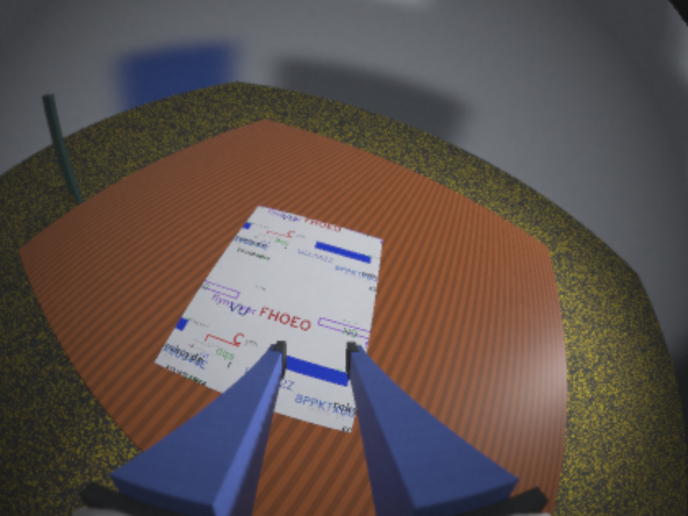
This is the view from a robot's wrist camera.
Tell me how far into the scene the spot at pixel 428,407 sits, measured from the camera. 262 mm
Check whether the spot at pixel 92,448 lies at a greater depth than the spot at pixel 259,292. yes
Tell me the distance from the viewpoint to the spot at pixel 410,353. 307 mm
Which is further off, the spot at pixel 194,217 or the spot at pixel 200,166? the spot at pixel 200,166
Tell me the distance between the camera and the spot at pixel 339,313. 325 mm
